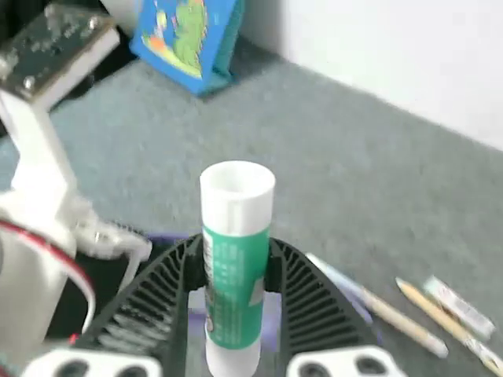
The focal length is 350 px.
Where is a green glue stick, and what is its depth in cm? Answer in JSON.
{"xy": [233, 298], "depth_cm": 12.0}
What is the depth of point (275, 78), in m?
0.62
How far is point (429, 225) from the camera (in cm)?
39.5
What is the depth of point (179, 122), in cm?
56.3
